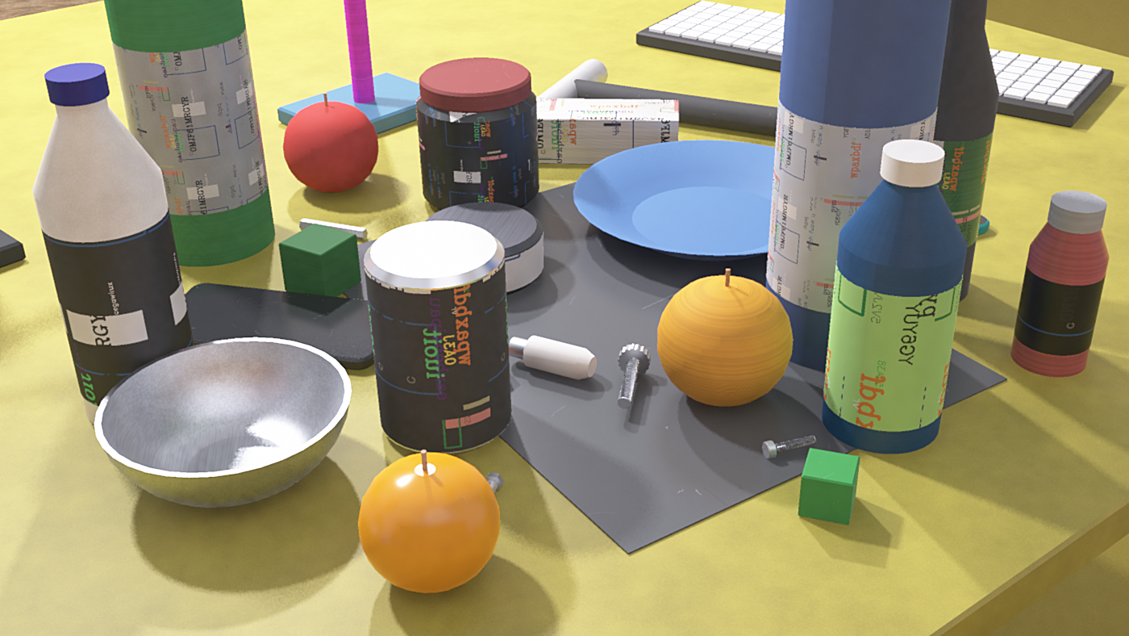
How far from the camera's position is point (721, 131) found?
1116 mm

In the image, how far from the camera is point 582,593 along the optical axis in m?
0.61

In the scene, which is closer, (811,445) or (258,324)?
(811,445)

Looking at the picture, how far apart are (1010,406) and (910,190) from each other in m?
0.17

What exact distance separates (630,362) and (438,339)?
0.14 metres

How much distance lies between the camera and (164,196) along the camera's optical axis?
2.314 ft

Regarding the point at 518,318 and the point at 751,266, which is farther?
the point at 751,266

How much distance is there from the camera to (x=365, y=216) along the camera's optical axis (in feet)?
3.22

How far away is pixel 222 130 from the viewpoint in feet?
2.87

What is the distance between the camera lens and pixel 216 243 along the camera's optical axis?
907mm

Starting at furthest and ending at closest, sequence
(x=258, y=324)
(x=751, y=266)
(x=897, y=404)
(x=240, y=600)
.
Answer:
1. (x=751, y=266)
2. (x=258, y=324)
3. (x=897, y=404)
4. (x=240, y=600)

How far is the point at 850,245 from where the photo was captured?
0.67 metres

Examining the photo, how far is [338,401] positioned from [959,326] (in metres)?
0.39

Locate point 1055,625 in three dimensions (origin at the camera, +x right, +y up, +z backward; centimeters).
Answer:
(61.4, -38.4, -162.9)

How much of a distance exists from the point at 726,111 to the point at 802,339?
0.38 m

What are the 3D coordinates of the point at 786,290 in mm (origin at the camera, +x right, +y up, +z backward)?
(132, 16, -771)

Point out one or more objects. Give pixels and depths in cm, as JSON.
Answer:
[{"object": "plug", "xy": [554, 357], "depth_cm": 77.0}, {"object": "bottle", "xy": [894, 307], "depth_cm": 66.1}]

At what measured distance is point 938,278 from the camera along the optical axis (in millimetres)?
654
